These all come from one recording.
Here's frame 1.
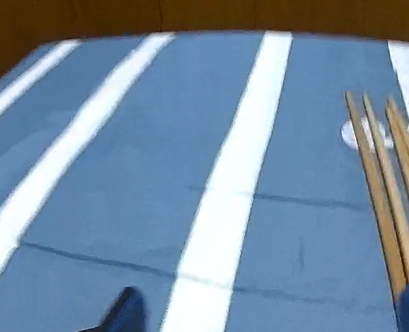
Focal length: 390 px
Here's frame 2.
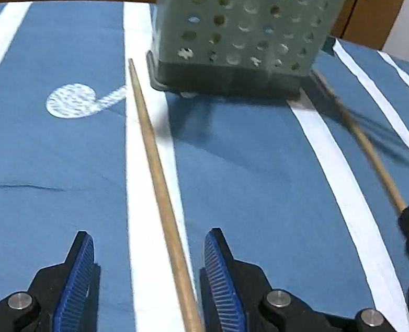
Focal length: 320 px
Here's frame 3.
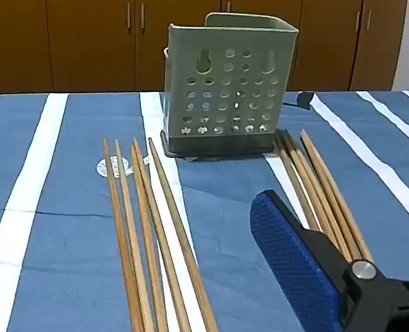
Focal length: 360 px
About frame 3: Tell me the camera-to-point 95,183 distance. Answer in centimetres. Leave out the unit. 33.4
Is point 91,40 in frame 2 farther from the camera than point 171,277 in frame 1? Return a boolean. true
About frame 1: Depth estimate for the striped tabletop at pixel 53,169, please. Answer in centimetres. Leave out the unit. 26.3
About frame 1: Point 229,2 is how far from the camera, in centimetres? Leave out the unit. 139.5
